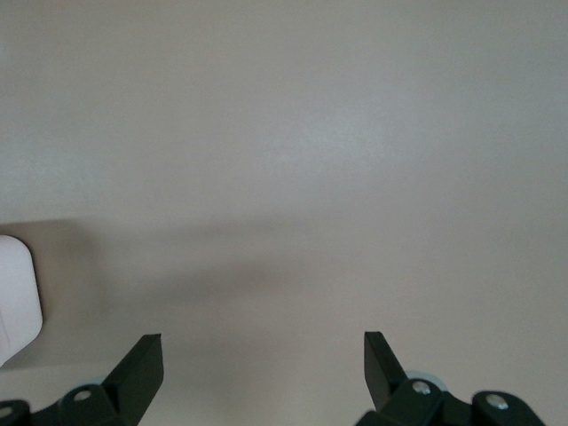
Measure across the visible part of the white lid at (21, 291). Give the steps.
Real size ~ 17.1 cm
Edges: (21, 242), (21, 349)
Apparent size = 349 - 242 = 107 px
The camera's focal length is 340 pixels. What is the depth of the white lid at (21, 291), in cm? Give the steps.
Depth = focal length * real size / apparent size = 340 * 17.1 / 107 = 54.3 cm
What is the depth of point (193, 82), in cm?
55.7
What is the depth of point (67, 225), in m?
0.59
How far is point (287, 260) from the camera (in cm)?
59.1
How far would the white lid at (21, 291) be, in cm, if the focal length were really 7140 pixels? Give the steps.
Depth = focal length * real size / apparent size = 7140 * 17.1 / 107 = 1141.1 cm
